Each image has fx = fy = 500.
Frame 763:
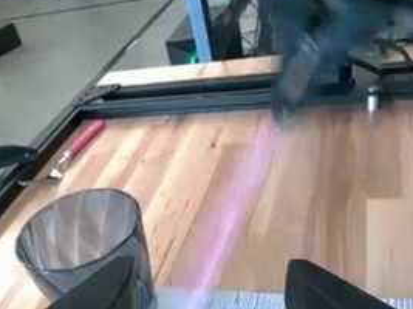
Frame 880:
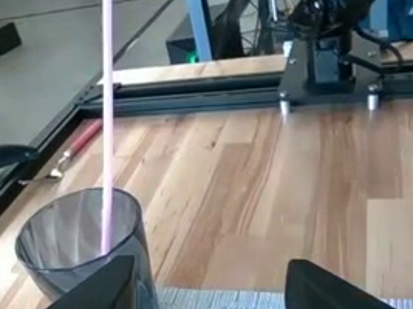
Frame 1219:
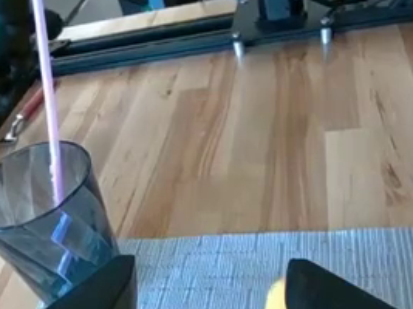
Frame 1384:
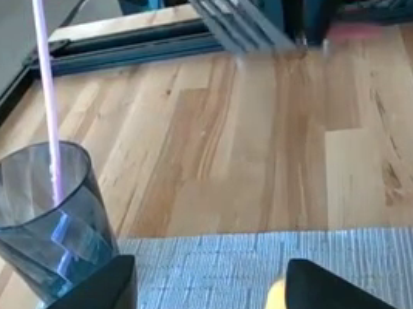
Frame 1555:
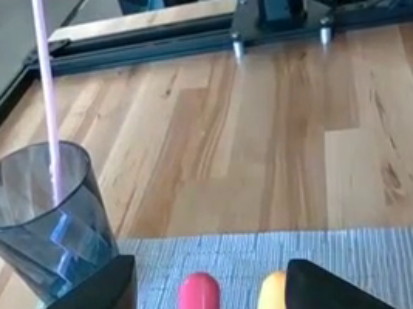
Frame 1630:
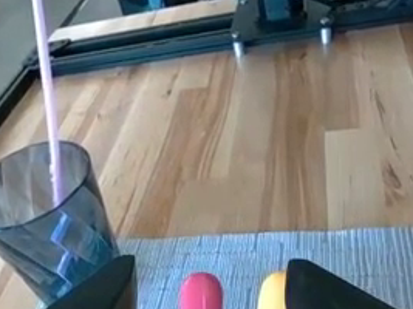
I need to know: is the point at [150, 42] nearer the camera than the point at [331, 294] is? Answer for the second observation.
no

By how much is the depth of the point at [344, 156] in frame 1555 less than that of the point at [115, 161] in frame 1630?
8.2 cm

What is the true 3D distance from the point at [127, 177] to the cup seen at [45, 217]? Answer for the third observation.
~23.3 cm

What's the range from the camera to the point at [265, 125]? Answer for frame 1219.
~56.3 cm

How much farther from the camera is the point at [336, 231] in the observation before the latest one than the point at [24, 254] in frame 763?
7.3 cm

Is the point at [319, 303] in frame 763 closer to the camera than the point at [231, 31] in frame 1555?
yes

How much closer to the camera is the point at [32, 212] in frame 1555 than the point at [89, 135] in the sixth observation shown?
26.4 cm

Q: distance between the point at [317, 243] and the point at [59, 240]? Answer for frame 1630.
~20.6 cm

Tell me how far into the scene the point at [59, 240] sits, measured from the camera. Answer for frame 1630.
~32.5 cm

